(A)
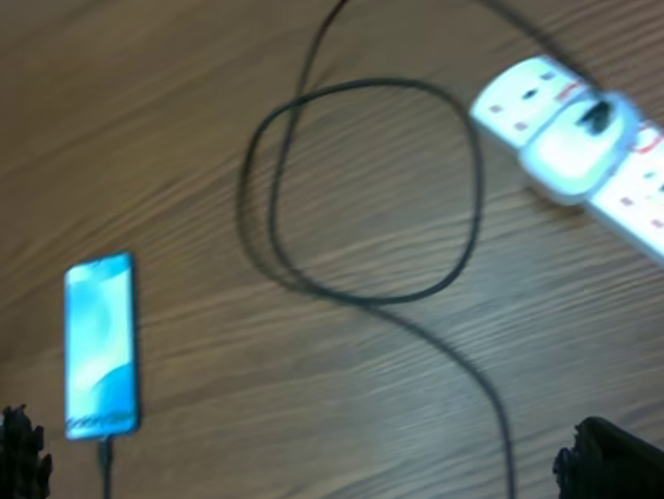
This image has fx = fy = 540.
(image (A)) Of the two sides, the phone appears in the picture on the left.
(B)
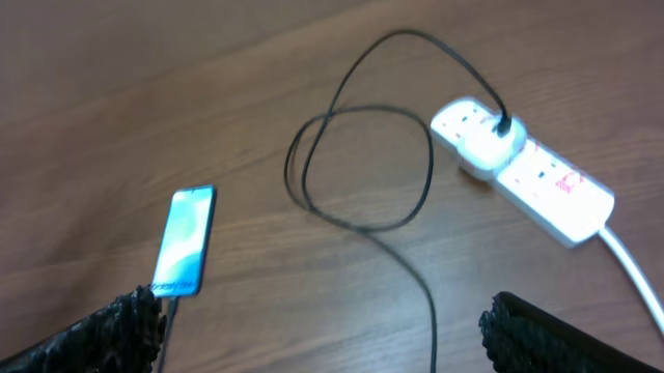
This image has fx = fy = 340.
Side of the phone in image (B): left.
